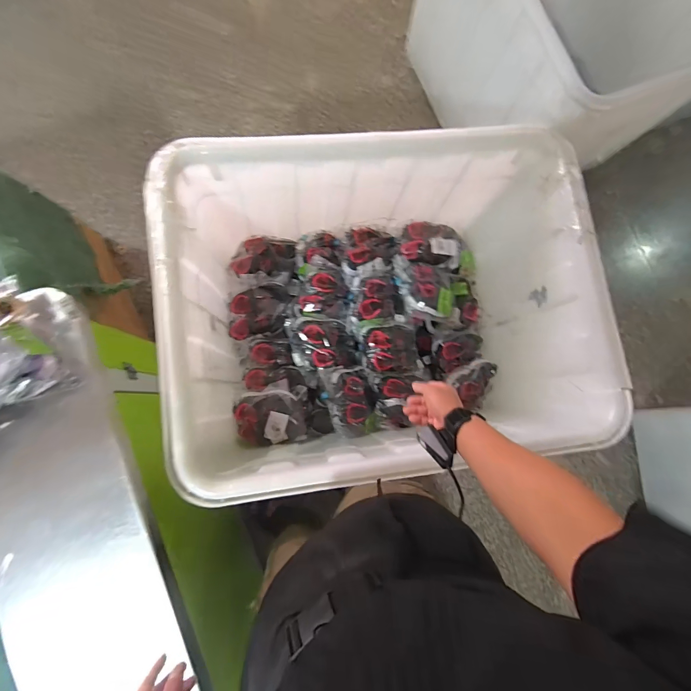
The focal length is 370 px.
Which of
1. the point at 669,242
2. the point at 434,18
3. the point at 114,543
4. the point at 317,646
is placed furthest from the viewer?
the point at 669,242

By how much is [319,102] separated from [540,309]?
1.205 m

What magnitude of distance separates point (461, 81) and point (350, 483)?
143.9 centimetres

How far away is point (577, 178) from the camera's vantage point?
0.840m

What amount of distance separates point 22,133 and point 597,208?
230.0 cm

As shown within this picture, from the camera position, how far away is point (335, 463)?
2.491 ft

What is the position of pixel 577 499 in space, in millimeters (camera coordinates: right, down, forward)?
(232, 154, 368)

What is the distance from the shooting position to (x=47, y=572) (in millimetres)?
588

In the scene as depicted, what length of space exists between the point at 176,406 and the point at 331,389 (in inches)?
17.21

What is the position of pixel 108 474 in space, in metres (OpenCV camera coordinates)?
(-0.395, 0.215, 0.614)

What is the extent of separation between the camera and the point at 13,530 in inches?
23.60

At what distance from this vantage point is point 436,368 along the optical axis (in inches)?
48.99

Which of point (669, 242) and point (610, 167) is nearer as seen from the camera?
point (610, 167)

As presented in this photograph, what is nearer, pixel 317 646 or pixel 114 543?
pixel 317 646

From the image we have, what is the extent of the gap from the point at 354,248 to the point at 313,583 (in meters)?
0.929

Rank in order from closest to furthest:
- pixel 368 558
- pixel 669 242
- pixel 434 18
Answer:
pixel 368 558 < pixel 434 18 < pixel 669 242

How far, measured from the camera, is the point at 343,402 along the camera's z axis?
3.415 feet

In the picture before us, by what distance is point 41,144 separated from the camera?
1.430 meters

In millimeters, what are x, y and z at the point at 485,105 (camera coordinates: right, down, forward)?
(491, -839, 1289)

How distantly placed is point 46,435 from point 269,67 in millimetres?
1495

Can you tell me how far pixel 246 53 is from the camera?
153.5 centimetres

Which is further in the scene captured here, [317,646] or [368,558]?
[368,558]

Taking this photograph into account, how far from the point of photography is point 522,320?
1036mm
